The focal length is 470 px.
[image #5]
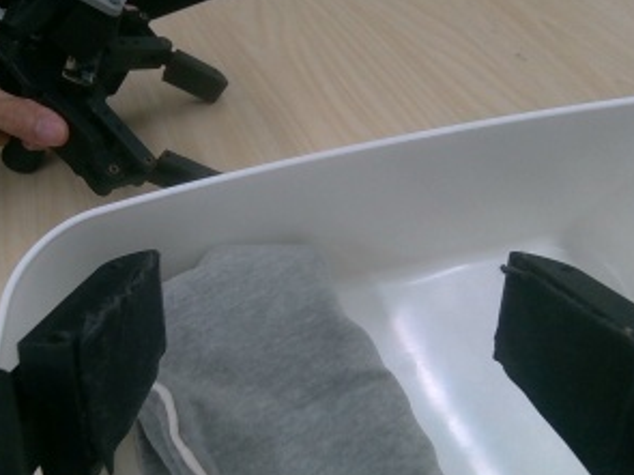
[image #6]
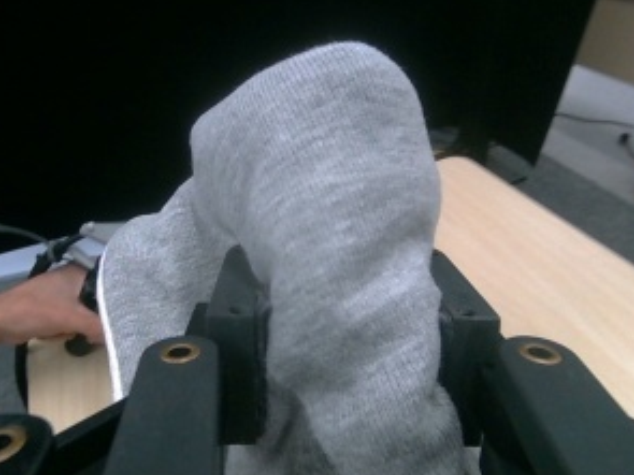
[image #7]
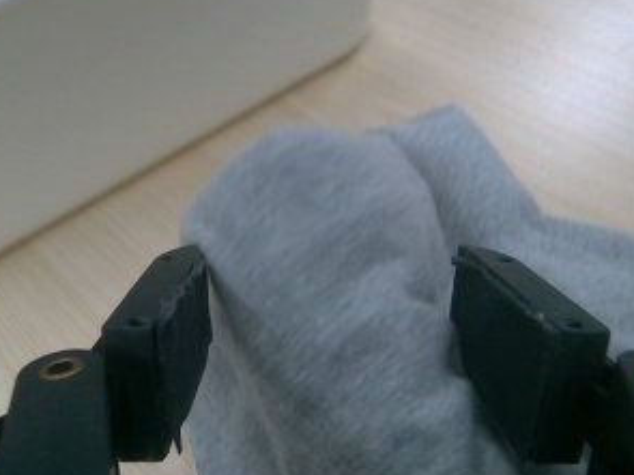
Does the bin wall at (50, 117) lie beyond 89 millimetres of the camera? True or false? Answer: True
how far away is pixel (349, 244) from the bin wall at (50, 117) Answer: 122 millimetres
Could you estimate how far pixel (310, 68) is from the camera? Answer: 220 millimetres
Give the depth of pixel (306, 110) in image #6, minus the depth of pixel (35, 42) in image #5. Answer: -130 millimetres
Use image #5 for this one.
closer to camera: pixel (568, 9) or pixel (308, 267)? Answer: Pixel (308, 267)
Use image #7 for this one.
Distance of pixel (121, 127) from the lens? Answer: 174 millimetres
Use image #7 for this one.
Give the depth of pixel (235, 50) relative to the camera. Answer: 181 millimetres
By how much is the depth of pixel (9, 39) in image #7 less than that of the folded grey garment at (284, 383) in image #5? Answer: 75 millimetres
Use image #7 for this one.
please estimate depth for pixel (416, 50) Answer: 237 millimetres
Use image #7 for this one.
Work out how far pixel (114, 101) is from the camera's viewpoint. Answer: 163 millimetres
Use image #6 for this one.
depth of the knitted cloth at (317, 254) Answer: 78 millimetres
